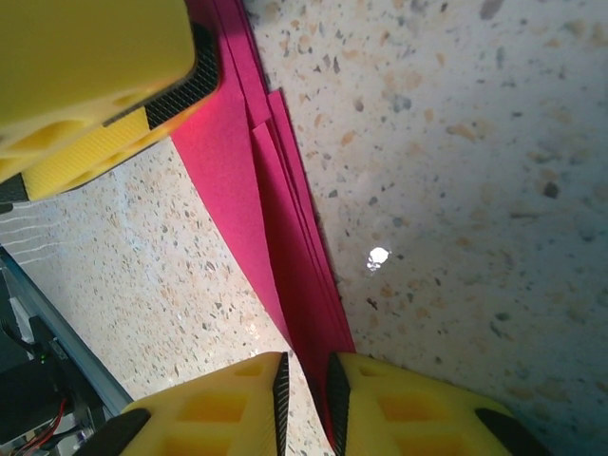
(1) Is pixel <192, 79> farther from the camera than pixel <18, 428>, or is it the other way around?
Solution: pixel <18, 428>
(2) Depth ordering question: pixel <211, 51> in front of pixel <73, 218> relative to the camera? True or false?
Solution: true
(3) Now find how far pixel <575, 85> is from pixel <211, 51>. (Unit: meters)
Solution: 0.075
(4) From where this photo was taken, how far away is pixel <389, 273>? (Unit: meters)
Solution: 0.076
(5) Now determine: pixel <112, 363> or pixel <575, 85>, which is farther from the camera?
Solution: pixel <112, 363>
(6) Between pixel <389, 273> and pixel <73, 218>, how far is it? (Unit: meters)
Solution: 0.221
